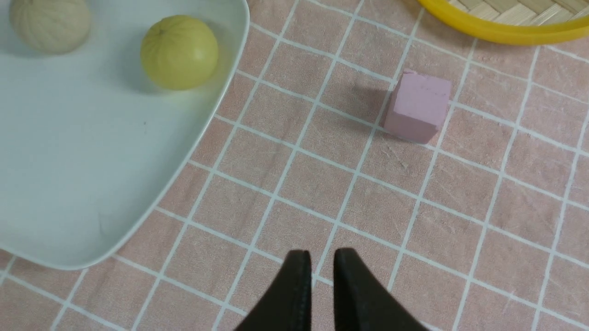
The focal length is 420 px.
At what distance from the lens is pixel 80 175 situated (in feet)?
0.971

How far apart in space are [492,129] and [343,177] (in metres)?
0.119

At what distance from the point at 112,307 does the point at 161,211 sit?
0.225ft

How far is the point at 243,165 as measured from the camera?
30.4cm

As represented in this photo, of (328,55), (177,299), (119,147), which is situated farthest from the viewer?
(328,55)

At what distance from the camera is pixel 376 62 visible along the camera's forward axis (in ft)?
1.080

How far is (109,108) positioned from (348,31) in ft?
0.633

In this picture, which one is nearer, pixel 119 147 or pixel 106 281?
pixel 106 281

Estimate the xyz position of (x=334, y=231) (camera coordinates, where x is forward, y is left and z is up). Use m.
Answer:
(0.291, -0.022, -0.041)

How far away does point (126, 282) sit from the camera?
0.279m

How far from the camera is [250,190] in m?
0.298

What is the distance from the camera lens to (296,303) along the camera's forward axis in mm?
85

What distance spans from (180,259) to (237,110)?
0.381ft

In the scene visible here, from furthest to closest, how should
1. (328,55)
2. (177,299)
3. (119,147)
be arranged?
1. (328,55)
2. (119,147)
3. (177,299)

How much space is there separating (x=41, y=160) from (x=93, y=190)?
0.151ft

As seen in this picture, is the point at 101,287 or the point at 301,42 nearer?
the point at 101,287

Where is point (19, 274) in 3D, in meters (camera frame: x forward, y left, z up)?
(0.279, 0.190, -0.068)

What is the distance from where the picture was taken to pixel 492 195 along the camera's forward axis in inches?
11.78

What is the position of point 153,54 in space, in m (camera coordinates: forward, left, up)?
(0.282, 0.101, 0.080)

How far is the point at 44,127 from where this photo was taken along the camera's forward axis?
306mm

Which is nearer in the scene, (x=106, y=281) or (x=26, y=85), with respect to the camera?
(x=106, y=281)

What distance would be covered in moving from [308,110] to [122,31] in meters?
0.158

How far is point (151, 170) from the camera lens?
298 millimetres
